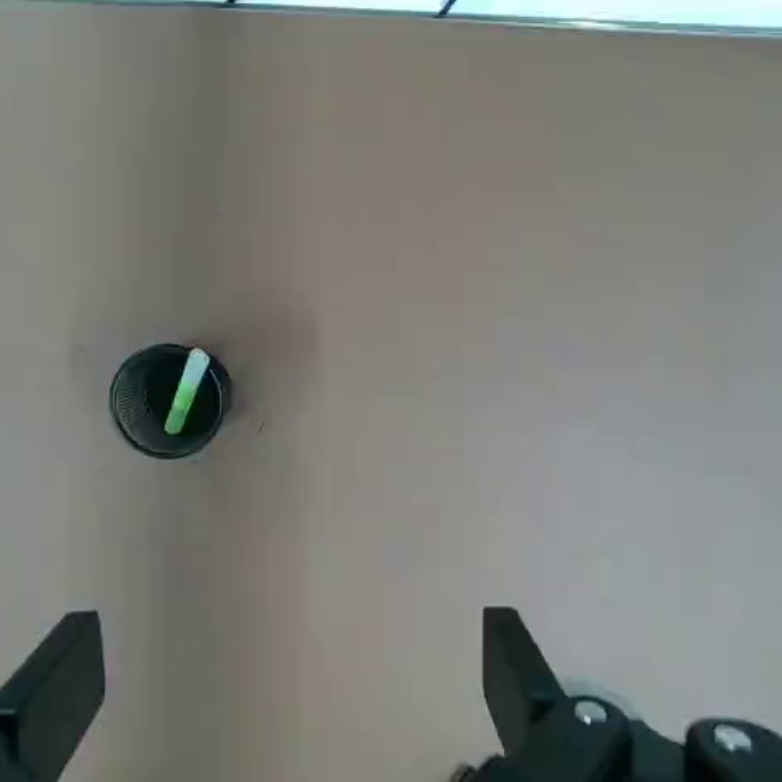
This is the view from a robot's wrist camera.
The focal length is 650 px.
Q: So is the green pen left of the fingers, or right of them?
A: left
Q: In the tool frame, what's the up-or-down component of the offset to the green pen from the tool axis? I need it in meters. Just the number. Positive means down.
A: -0.029
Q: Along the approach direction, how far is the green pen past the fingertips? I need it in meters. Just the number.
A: 0.346
